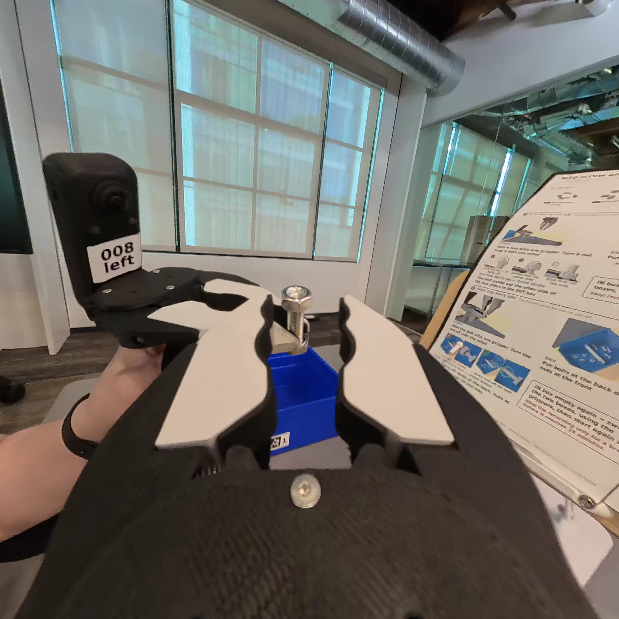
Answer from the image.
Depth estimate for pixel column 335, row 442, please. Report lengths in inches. Looks like 19 in.
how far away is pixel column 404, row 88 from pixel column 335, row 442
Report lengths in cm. Just about 400 cm.
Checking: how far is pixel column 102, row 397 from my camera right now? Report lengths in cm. Around 20 cm.
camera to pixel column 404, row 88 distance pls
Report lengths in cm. 307 cm from the camera.
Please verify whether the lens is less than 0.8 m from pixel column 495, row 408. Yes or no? yes
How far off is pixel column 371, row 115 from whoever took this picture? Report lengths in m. 3.15 m or so.
